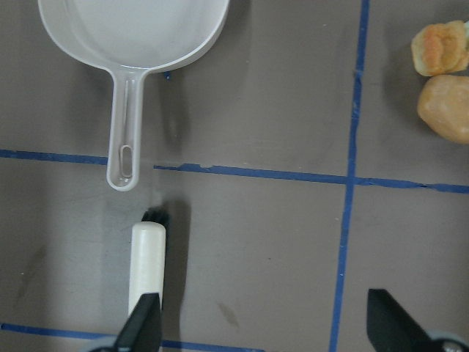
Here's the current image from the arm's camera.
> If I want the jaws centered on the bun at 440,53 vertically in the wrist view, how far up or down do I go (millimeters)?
169 mm up
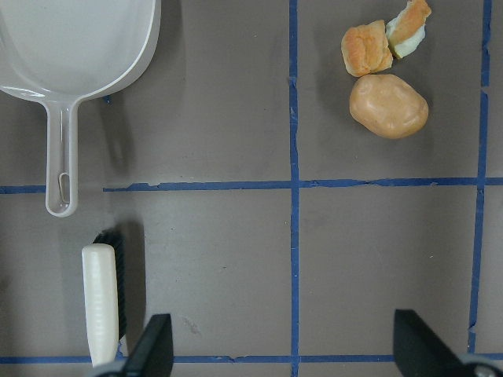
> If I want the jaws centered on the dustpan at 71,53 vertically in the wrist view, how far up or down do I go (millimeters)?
194 mm up
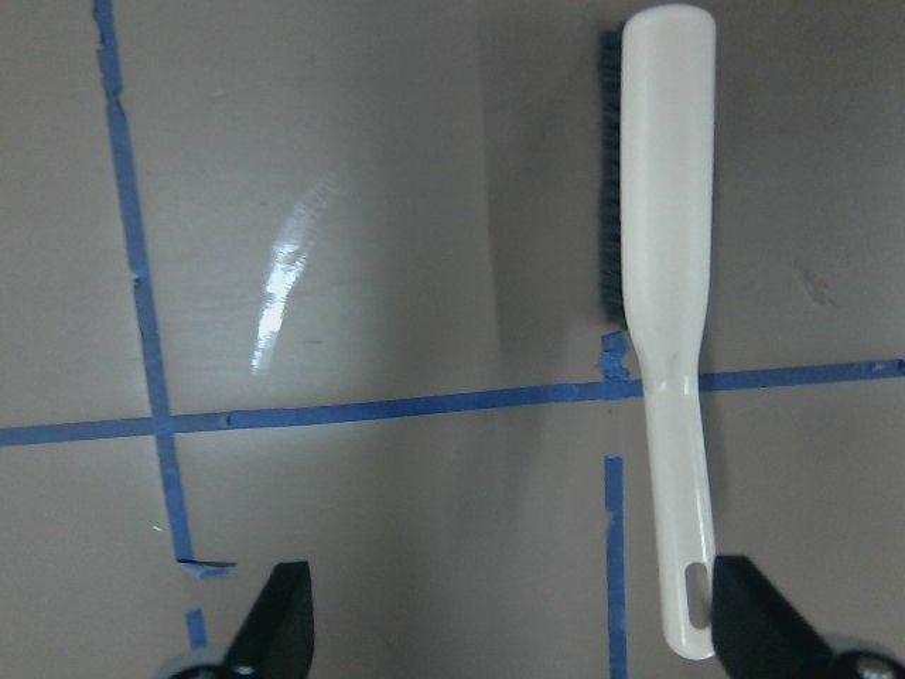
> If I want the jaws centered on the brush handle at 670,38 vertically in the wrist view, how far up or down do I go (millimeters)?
166 mm up
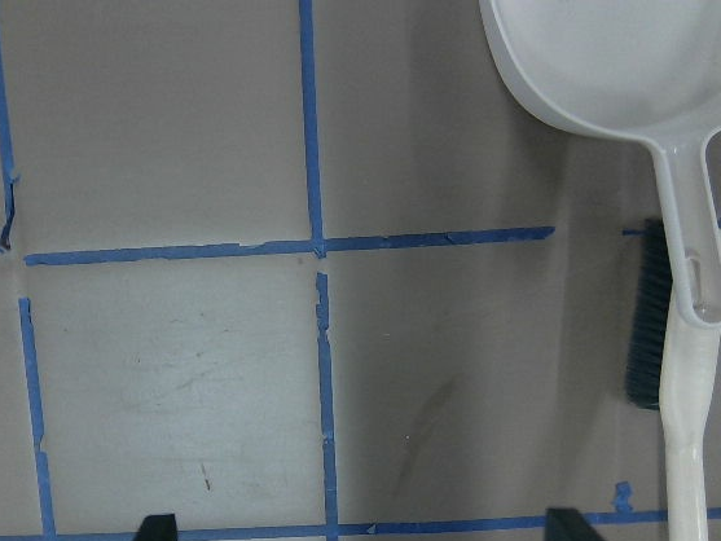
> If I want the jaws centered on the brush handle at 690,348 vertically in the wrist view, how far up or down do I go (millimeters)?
2 mm up
